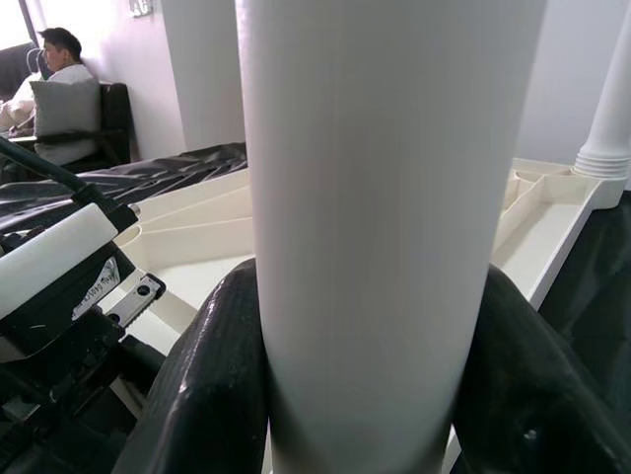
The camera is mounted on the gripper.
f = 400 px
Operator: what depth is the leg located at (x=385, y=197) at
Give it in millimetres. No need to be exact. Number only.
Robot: 53
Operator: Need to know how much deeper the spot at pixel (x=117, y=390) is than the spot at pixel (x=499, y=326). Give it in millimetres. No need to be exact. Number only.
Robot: 138
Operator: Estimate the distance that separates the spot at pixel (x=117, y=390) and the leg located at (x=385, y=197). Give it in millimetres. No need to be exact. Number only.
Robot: 201
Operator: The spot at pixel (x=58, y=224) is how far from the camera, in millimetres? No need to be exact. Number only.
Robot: 135
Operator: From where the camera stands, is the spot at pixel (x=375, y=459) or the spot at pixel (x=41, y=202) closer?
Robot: spot at pixel (x=375, y=459)
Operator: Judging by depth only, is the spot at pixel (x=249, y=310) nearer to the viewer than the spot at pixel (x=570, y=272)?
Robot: yep
